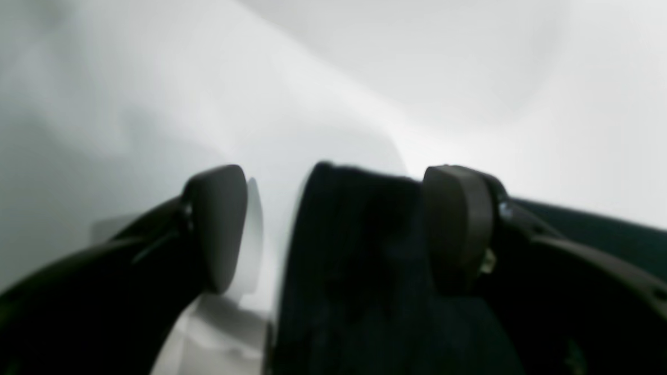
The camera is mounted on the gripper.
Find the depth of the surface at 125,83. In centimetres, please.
13.3 cm.
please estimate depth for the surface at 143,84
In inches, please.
5.2 in.
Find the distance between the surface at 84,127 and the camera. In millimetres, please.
130 mm.
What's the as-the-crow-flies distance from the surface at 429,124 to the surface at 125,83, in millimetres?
134 mm.
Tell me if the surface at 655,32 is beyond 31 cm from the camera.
No.
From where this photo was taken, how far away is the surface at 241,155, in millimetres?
130 mm.
